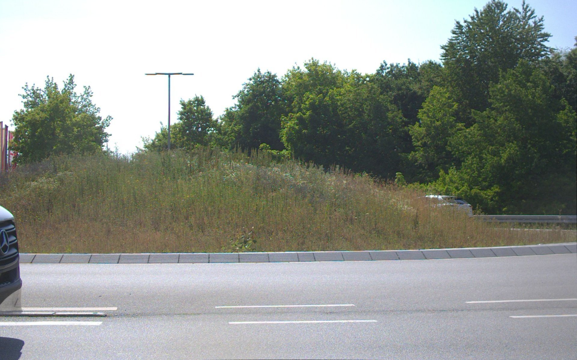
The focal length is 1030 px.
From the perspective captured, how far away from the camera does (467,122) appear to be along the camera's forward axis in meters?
67.6

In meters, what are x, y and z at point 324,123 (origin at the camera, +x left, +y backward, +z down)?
(-2.55, -69.04, -3.54)

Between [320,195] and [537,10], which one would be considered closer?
[320,195]

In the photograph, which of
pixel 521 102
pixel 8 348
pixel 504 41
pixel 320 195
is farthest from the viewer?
pixel 504 41

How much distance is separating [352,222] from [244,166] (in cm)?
558

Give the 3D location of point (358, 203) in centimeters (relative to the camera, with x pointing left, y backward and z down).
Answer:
(-179, -2552, 68)

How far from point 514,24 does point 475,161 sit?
18.0 metres

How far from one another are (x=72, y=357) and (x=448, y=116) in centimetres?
6045

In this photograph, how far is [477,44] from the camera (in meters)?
74.6

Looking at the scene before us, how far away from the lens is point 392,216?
80.3ft

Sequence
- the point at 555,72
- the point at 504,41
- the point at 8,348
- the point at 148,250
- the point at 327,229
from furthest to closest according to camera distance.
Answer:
the point at 504,41 → the point at 555,72 → the point at 327,229 → the point at 148,250 → the point at 8,348

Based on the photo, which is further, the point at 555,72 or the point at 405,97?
the point at 405,97

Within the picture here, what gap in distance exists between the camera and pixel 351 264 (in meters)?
17.2

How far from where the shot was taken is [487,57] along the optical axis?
74357mm

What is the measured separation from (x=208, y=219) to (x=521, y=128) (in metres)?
33.5

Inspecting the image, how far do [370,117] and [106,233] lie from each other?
1950 inches

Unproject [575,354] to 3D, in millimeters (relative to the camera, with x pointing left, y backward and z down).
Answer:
(-2413, -8582, 1480)

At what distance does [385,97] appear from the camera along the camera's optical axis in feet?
238

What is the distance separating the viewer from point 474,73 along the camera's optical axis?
73.0m

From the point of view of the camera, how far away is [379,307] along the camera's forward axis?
11.7 m

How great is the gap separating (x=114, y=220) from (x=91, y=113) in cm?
5599

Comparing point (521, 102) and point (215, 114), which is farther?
point (215, 114)

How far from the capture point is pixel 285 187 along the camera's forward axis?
26522 mm
